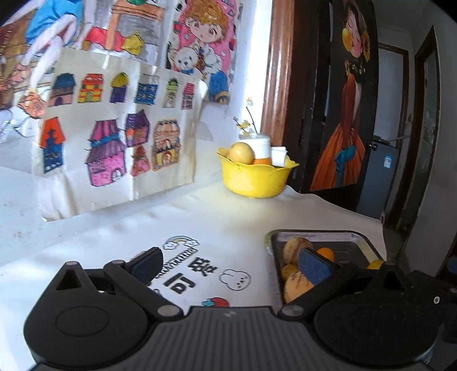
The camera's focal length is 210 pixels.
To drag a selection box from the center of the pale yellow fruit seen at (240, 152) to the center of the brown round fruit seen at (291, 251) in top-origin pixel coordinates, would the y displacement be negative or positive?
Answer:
positive
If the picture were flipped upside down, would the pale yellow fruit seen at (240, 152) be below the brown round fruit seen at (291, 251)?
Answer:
yes
